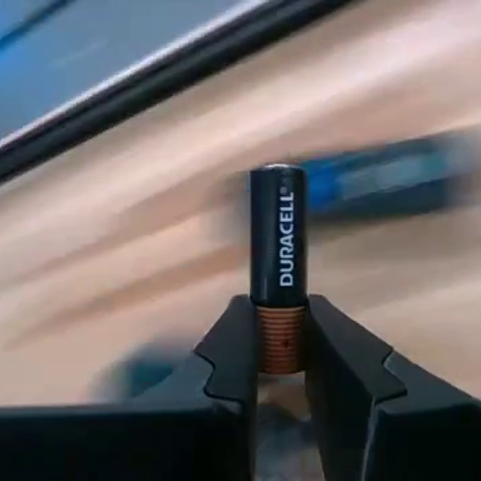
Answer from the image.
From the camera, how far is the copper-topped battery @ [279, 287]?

9.4 centimetres

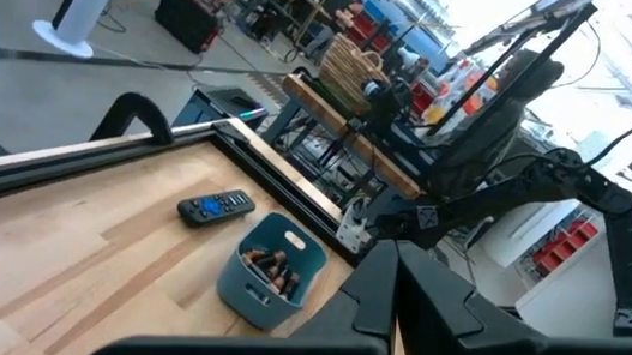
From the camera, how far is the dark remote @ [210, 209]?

50.7 centimetres

